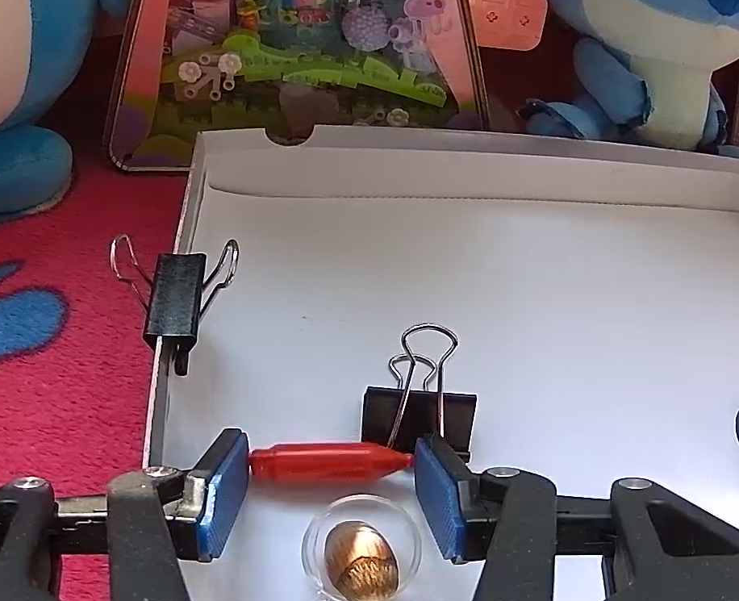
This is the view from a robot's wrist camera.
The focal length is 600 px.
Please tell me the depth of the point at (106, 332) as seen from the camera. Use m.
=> 0.198 metres.
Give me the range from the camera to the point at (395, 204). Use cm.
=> 25.7 centimetres.
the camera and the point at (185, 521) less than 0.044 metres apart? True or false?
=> False.
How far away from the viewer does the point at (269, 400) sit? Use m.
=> 0.185 metres.
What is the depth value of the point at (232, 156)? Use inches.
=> 9.4 inches.
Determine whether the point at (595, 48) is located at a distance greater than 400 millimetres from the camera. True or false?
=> False.
